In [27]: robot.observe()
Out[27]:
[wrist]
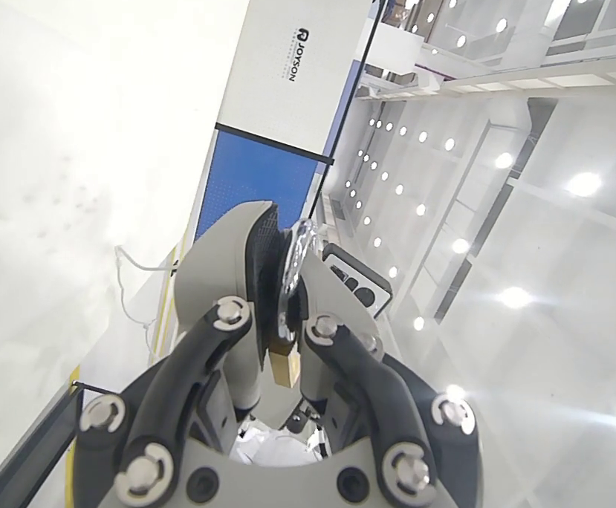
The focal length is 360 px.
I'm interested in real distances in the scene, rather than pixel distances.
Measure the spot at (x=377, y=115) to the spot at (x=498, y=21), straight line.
My estimate is 15.0 feet.
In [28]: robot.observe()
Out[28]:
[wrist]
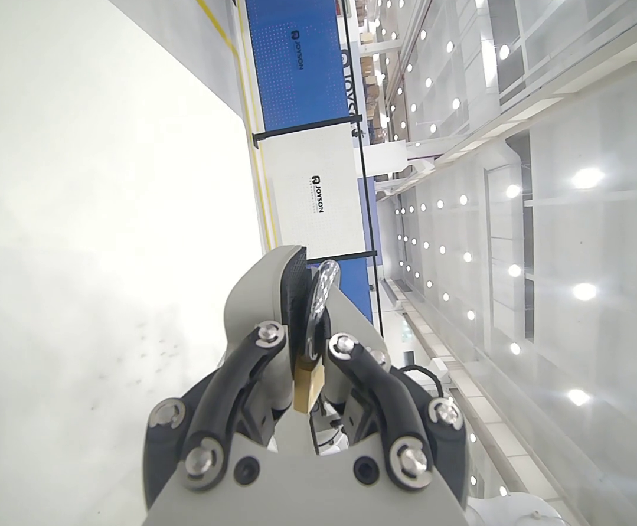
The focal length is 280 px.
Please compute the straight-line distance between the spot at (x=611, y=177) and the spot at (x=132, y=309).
It's about 27.8 feet.
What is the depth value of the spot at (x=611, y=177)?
It's about 18.4 feet away.
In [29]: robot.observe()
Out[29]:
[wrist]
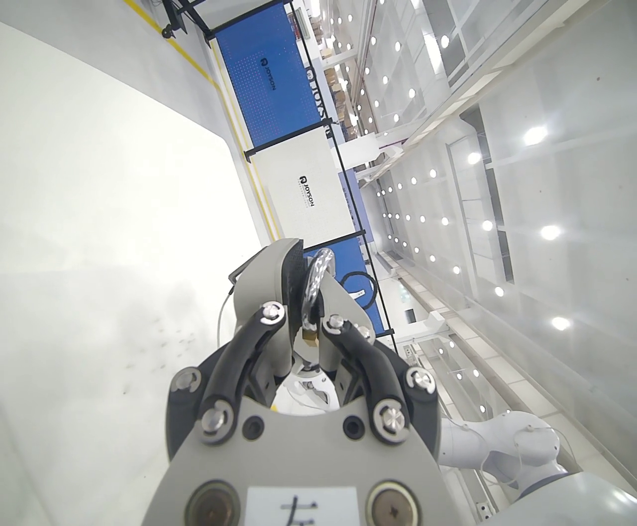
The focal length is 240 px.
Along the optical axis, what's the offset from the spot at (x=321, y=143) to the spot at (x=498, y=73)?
10.1 feet, approximately.
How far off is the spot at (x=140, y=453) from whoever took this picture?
It's 0.7 feet away.
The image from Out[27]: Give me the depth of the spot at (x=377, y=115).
42.4 feet from the camera.
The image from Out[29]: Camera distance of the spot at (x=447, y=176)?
Looks like 29.4 feet.
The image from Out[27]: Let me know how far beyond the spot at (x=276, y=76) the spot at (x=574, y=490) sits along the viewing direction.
10.9 feet farther.
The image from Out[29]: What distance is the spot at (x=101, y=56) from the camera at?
3.6 feet.
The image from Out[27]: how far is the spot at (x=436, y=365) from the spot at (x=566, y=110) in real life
About 22.4 feet, straight-line.
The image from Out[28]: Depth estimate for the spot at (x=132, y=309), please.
That's 0.9 feet.
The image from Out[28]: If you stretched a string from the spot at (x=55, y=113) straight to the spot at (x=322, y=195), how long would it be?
It's about 9.5 feet.
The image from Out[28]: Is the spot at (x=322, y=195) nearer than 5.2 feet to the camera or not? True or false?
false
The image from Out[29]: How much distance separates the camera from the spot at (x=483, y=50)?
Around 19.1 feet.
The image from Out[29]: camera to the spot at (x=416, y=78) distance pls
The spot at (x=416, y=78) sits about 27.0 feet away.
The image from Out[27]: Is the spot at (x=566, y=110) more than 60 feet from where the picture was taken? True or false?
false
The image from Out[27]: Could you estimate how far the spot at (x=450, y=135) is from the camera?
About 35.7 feet.
